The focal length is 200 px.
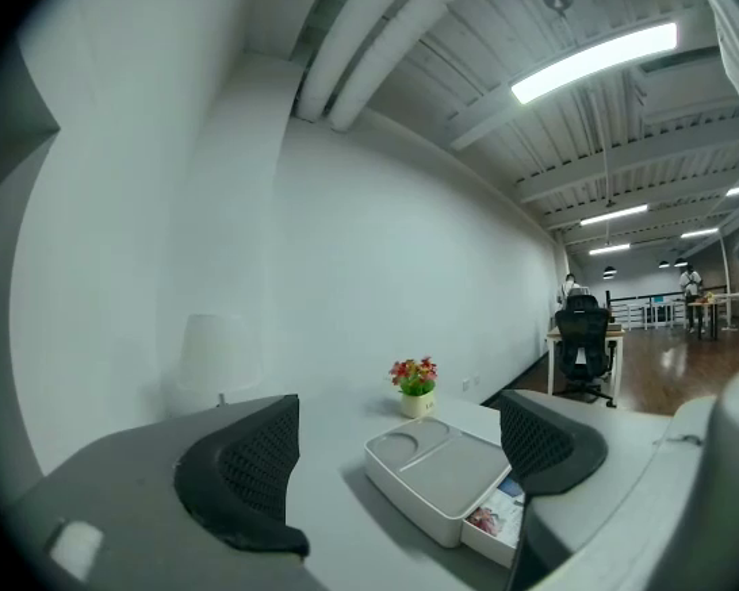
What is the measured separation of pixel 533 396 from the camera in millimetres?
63

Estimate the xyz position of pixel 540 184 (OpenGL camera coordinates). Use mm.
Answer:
(2485, 1662, -2154)

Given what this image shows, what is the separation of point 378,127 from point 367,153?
13.86 inches

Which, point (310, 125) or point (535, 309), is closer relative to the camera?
point (310, 125)

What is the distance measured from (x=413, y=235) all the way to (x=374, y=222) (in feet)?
1.133

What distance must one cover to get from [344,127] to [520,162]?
2480 millimetres

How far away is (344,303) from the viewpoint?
1.185m

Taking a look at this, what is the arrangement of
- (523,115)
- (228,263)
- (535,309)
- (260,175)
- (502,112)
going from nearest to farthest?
(228,263) → (260,175) → (502,112) → (523,115) → (535,309)

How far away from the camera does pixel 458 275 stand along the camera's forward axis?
67.49 inches

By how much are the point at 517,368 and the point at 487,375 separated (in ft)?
2.894

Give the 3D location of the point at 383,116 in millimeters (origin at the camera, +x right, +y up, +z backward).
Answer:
(72, 1433, -1316)

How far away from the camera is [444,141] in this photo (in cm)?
167.0

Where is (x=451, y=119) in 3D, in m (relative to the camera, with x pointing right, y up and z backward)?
(0.782, 1.811, -1.574)

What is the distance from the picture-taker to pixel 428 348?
1.478m

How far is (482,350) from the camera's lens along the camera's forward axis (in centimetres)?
184.5

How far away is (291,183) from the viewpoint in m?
1.068

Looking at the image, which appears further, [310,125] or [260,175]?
[310,125]

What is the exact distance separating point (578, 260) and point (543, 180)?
378.0 centimetres

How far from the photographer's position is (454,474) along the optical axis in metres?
0.263

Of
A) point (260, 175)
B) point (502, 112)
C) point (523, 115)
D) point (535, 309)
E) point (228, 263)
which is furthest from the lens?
point (535, 309)

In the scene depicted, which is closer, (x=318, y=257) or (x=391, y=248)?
(x=318, y=257)

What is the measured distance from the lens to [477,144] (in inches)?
74.17

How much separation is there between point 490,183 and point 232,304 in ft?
9.316
